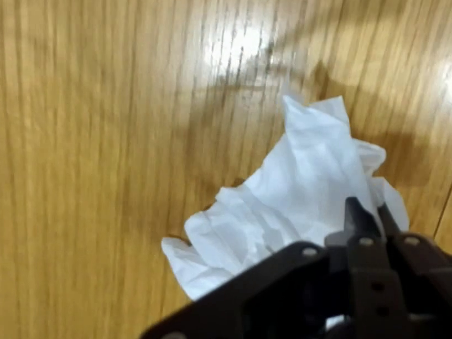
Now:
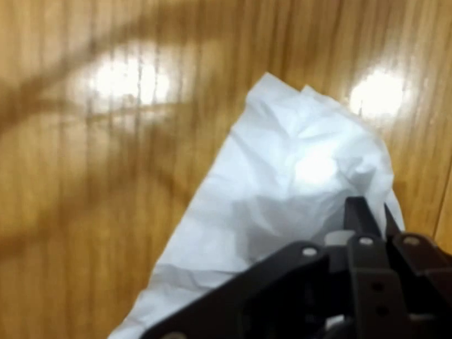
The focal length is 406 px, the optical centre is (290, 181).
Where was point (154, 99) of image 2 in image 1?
[236, 84]
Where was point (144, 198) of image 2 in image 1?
[221, 153]
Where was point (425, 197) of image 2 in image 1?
[434, 185]
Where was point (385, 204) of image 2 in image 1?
moved
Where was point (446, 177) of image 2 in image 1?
out of view
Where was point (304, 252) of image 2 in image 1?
on the gripper
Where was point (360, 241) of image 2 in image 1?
on the gripper
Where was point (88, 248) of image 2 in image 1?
[181, 182]
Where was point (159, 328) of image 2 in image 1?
on the gripper
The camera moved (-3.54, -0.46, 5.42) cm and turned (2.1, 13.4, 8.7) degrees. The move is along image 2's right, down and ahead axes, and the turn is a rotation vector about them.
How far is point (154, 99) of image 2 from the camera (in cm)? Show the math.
Match in image 1: (236, 84)
Lens distortion: small
Without the rotation = (236, 84) rotated by (-2.1, -13.4, -8.7) degrees = (121, 111)
Parallax in x = 121 − 154 = -33 px
Pixels from centre = 121 − 290 = -169 px
Depth = (focal length × move right − pixels from centre × move ahead) / parallax = (406 × (-3.54) − (-169) × 5.42) / (-33) = (-1437.24 − (-915.98)) / (-33) = -521.26 / (-33) = 15.8 cm
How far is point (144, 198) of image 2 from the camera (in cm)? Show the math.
Match in image 1: (221, 153)
Lens distortion: small
Without the rotation = (221, 153) rotated by (-2.1, -13.4, -8.7) degrees = (115, 186)
Parallax in x = 115 − 144 = -29 px
Pixels from centre = 115 − 290 = -175 px
Depth = (focal length × move right − pixels from centre × move ahead) / parallax = (406 × (-3.54) − (-175) × 5.42) / (-29) = (-1437.24 − (-948.5)) / (-29) = -488.74 / (-29) = 16.9 cm
